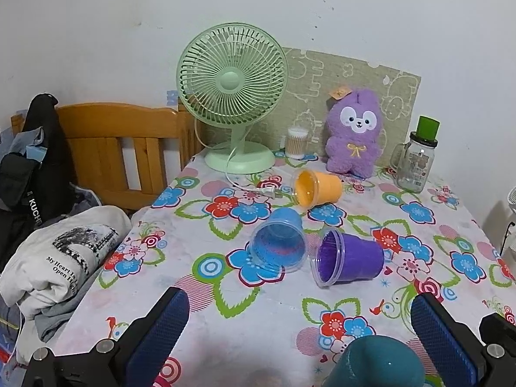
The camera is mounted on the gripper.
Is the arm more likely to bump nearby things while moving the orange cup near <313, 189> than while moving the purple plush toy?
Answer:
No.
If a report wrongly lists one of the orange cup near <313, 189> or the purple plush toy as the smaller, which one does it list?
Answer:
The purple plush toy.
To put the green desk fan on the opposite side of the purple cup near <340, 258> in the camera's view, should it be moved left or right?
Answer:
Right.
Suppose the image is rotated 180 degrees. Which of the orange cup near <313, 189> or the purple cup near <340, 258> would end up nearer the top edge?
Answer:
The purple cup.
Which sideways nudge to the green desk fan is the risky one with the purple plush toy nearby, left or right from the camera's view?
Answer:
Right.
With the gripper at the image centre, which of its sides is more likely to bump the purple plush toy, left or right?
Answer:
Right.
